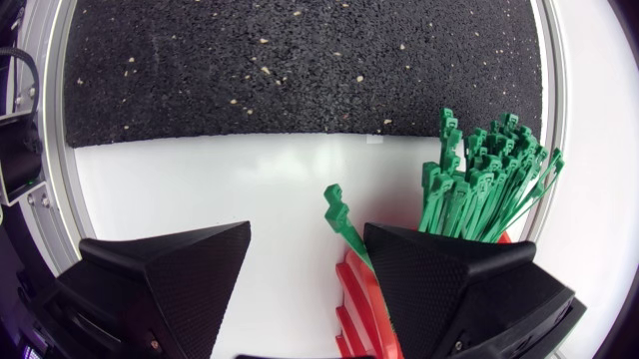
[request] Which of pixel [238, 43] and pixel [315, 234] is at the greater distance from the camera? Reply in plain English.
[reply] Farther: pixel [315, 234]
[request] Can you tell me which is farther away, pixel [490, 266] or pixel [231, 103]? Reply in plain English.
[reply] My answer is pixel [231, 103].
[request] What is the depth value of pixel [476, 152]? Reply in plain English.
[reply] Close to 104 millimeters.
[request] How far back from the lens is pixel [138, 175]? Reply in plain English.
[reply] Pixel [138, 175] sits about 146 millimeters away.
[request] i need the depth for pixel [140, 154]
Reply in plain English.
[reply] Around 142 millimeters.
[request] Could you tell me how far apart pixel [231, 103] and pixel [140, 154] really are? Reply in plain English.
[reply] I'd say 88 millimeters.
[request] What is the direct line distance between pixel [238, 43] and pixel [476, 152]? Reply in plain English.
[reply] It's about 161 millimeters.
